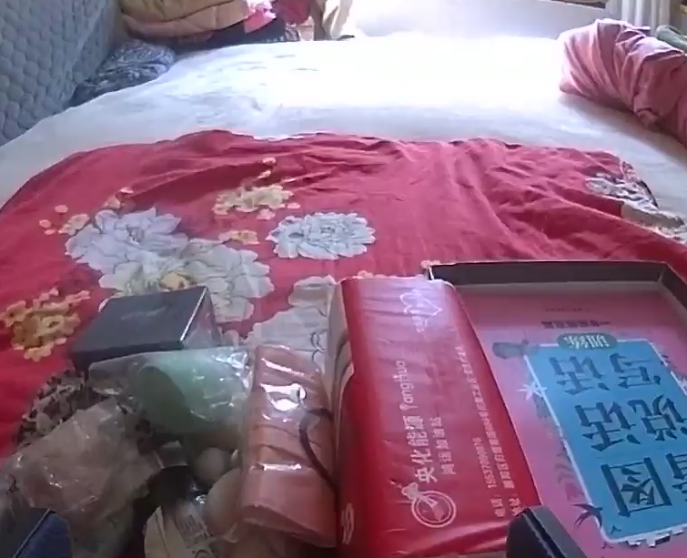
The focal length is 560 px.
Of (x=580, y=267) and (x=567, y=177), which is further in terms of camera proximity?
(x=567, y=177)

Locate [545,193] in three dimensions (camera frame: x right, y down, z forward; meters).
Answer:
(0.228, -0.101, 0.604)

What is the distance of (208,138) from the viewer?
0.769 m

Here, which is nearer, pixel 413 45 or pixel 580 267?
pixel 580 267

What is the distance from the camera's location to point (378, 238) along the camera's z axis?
0.548m

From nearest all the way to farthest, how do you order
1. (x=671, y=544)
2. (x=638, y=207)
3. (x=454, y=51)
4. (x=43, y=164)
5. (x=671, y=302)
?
(x=671, y=544), (x=671, y=302), (x=638, y=207), (x=43, y=164), (x=454, y=51)

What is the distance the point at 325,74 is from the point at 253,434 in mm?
1209

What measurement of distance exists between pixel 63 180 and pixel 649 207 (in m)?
0.769

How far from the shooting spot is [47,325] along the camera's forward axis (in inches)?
17.15

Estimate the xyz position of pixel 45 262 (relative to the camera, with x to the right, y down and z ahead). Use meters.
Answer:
(-0.311, -0.025, 0.534)

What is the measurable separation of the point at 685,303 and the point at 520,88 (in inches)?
35.40

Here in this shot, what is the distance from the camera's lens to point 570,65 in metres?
1.151

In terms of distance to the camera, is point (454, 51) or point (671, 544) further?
point (454, 51)

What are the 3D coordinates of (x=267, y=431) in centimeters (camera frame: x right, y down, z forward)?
(-3.1, 6.4, 22.9)

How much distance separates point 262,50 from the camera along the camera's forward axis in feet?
5.524

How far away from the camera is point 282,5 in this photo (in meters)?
2.284

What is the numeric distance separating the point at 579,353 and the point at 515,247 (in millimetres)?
163

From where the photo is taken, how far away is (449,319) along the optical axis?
28.5cm

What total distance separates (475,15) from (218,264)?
2806 mm

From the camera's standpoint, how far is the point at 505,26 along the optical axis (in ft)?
9.146

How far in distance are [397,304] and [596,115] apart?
954 mm

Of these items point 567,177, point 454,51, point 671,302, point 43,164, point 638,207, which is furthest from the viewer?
point 454,51

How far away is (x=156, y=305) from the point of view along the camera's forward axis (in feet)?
1.145
